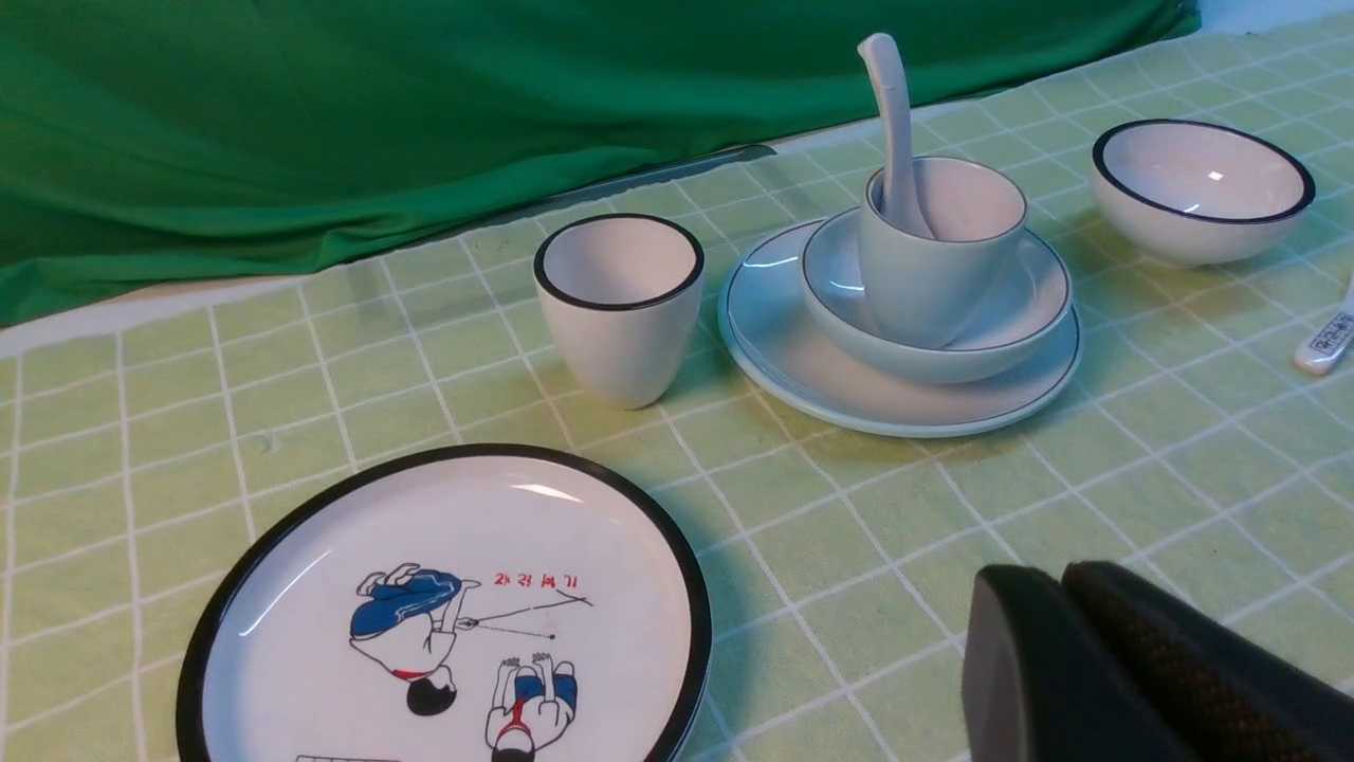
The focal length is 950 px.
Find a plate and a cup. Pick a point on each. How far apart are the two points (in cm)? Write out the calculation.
Plate: pixel (458, 617), depth: about 37.2 cm
Cup: pixel (618, 260), depth: about 45.3 cm
Gap in the image plane: about 16.0 cm
Depth gap = 45.3 - 37.2 = 8.1 cm
Total distance = sqrt(gap in the image plane^2 + depth gap^2) = sqrt(16.0^2 + 8.1^2) = 17.9 cm
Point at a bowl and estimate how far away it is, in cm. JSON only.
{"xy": [1206, 192], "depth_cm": 55.1}
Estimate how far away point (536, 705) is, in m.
0.344
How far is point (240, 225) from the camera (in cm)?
54.1
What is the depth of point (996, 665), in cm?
10.5
